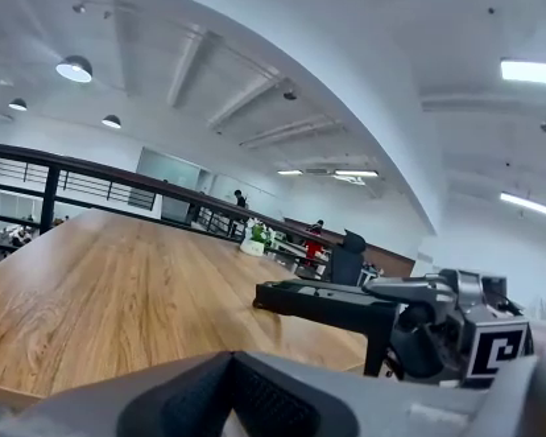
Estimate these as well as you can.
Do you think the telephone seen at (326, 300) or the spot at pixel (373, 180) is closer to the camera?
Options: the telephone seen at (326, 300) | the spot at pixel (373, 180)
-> the telephone seen at (326, 300)
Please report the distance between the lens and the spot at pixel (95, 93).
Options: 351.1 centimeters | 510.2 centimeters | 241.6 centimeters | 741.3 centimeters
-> 351.1 centimeters
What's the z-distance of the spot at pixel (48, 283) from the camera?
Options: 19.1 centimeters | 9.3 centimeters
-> 19.1 centimeters
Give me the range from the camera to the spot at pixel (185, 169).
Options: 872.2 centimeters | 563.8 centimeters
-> 563.8 centimeters
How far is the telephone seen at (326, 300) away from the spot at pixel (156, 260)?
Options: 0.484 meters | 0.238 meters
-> 0.484 meters
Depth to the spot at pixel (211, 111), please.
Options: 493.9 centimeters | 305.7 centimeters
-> 493.9 centimeters
